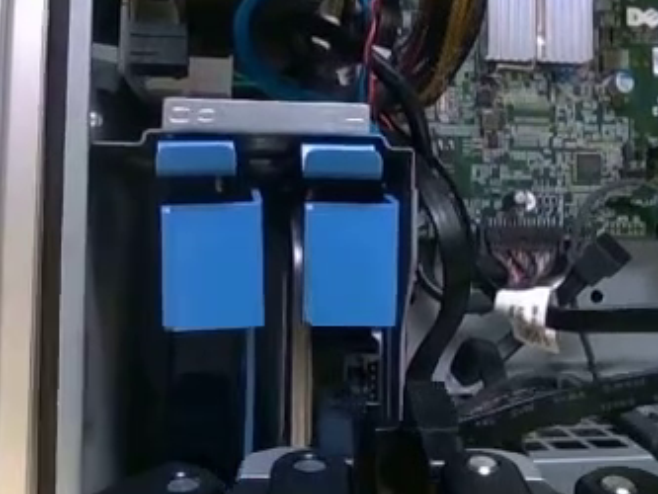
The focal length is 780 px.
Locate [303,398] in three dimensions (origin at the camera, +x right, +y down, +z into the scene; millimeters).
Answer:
(-6, 33, 174)

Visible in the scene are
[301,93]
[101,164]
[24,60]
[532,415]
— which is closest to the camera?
[101,164]

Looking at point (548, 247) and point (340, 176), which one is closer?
point (340, 176)

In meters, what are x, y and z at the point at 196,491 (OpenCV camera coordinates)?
(-0.018, 0.032, 0.106)

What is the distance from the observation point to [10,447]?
0.307m

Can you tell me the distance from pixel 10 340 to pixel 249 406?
15.3 centimetres

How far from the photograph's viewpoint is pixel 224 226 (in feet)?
0.532

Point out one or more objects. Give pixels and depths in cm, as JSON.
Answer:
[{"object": "disk", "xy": [352, 257], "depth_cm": 16.6}]

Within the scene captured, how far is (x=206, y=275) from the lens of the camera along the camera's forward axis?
16.2 cm

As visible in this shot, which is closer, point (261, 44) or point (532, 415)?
point (532, 415)

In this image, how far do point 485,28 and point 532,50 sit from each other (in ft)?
0.068

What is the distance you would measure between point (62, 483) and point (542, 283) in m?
0.210

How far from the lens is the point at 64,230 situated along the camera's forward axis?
5.73 inches

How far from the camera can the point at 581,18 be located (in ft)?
1.002

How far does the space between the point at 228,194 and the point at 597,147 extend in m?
0.203

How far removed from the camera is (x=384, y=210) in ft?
0.549

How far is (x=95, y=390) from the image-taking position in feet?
0.614

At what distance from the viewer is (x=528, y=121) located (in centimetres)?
31.2
